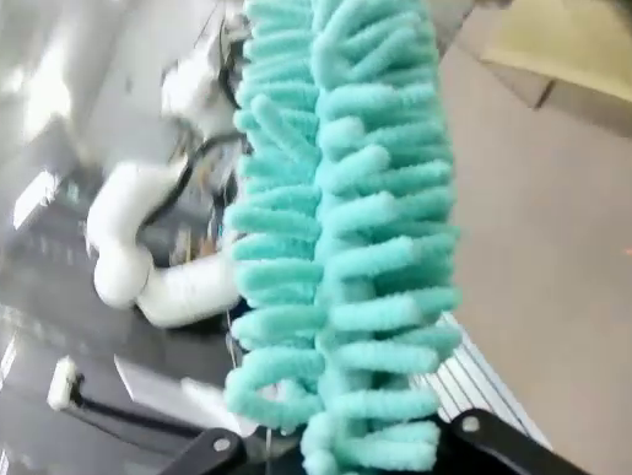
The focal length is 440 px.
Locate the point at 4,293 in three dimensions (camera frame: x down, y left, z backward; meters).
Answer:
(0.497, 2.755, -3.208)

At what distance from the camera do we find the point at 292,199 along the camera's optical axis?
0.388 ft

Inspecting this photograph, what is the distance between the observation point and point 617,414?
405mm

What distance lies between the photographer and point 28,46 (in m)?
2.496

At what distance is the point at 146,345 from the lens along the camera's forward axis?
3736mm

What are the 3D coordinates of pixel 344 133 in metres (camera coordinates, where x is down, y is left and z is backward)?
(-0.026, -0.007, -0.108)

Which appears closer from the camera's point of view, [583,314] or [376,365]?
[376,365]

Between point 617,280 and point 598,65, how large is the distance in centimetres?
26.9

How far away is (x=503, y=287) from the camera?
648 mm

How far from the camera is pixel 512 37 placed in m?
0.569

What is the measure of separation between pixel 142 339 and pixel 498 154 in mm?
3717

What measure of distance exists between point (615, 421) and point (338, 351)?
0.495m

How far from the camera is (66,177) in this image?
475.3 centimetres

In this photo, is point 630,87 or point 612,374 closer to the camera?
point 630,87

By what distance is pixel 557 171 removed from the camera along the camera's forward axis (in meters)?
0.619

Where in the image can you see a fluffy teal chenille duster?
(341,214)

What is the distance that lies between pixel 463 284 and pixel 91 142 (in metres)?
5.860

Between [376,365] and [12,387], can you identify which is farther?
[12,387]
